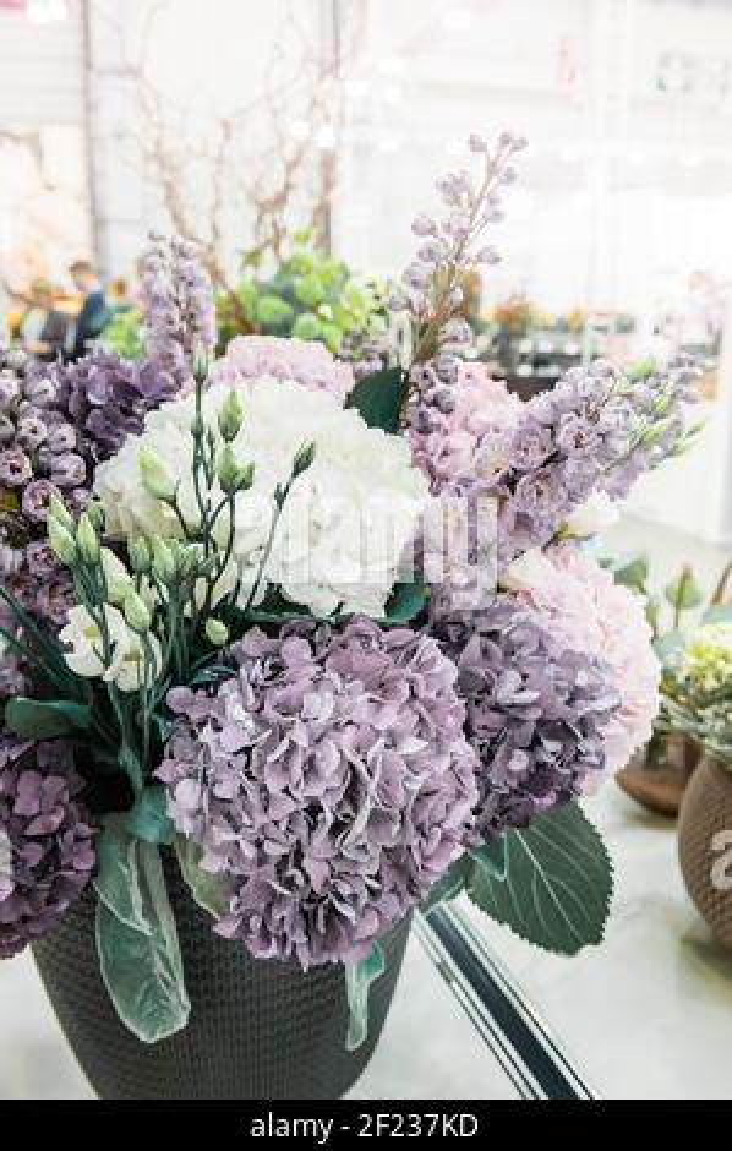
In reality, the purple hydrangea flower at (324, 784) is 17.4 cm wide.
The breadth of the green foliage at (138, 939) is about 4.3 cm.
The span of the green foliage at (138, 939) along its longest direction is 11.9 cm.
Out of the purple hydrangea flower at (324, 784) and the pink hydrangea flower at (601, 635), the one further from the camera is the pink hydrangea flower.
